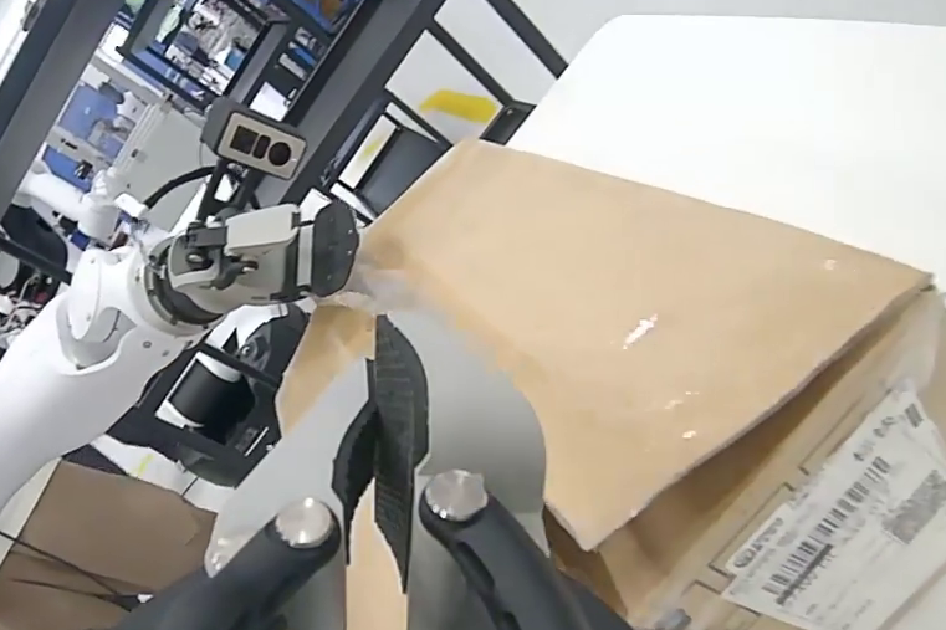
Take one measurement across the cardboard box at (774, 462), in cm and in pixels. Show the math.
Actual span ≈ 24.7 cm
Endpoints: (560, 163), (890, 624)
Apparent span = √((890 - 560)² + (624 - 163)²) = 567 px
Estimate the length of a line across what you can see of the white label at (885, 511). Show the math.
Actual span ≈ 8.0 cm
Endpoints: (781, 619), (945, 450)
Apparent span = √((945 - 781)² + (619 - 450)²) = 235 px
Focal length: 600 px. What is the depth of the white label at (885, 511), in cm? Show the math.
Distance = focal length · actual span / apparent span = 600 · 8.0 / 235 = 20.4 cm
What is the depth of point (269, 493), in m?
0.091
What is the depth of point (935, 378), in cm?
17.1
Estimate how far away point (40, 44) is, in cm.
66.0
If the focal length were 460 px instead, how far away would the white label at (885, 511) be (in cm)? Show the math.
Distance = focal length · actual span / apparent span = 460 · 8.0 / 235 = 15.7 cm
